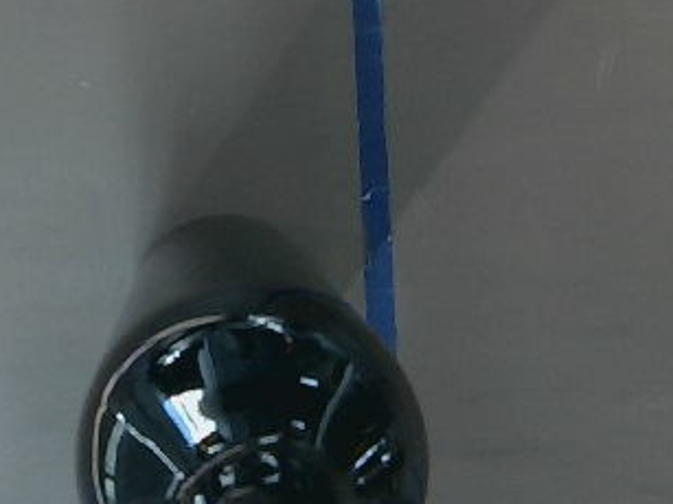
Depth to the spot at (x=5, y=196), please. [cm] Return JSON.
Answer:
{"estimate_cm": 34.2}
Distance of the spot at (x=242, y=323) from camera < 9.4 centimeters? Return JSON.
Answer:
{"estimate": false}
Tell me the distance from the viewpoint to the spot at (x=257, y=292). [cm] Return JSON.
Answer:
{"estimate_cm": 20.7}
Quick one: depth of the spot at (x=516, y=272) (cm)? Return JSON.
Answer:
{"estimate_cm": 37.2}
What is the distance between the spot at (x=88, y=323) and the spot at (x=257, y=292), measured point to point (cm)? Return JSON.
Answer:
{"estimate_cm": 16.3}
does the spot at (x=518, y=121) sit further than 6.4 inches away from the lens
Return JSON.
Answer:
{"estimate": true}
